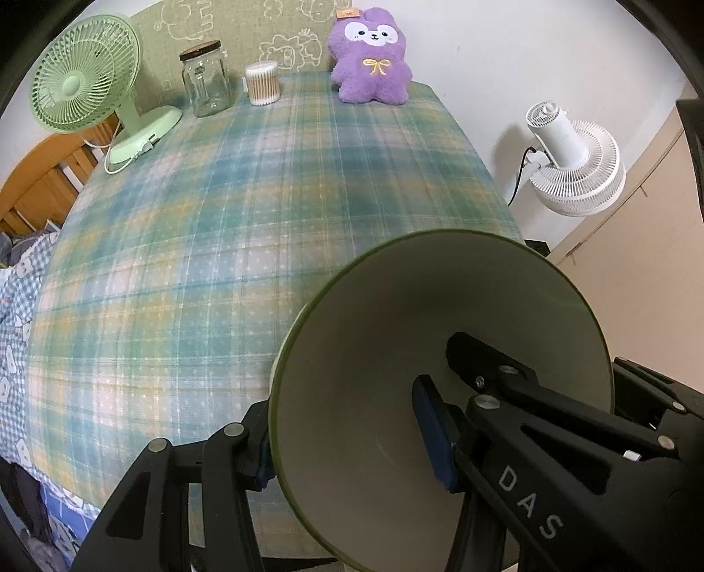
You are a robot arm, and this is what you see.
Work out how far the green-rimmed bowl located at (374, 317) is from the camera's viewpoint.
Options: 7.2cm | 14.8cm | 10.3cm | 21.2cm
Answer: 10.3cm
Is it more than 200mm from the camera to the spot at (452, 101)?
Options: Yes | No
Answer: Yes
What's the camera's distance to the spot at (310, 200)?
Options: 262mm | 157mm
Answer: 262mm
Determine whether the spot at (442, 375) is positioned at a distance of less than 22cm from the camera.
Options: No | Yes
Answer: Yes
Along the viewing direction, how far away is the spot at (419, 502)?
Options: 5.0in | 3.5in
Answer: 3.5in
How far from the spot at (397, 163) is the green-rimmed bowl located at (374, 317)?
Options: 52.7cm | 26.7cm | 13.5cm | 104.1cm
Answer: 26.7cm
